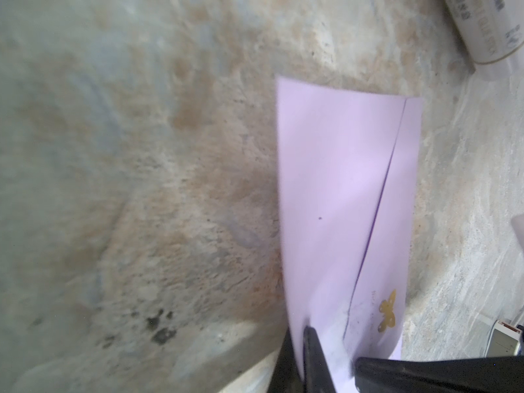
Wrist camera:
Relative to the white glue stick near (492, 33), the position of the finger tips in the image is lower.
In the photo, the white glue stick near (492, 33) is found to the right of the gripper.
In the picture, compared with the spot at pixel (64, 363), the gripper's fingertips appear higher.
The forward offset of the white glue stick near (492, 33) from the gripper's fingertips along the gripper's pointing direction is 7 centimetres.
